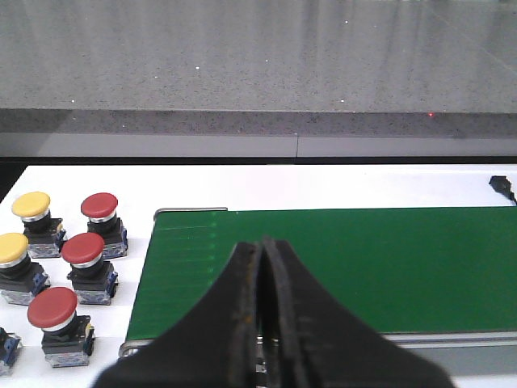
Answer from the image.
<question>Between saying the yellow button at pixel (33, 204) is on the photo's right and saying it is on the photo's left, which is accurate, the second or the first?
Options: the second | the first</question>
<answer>the second</answer>
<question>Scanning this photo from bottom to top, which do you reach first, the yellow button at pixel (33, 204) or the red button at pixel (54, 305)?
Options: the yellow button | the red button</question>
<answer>the red button</answer>
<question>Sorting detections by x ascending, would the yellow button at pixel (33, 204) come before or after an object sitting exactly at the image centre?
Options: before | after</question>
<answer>before</answer>
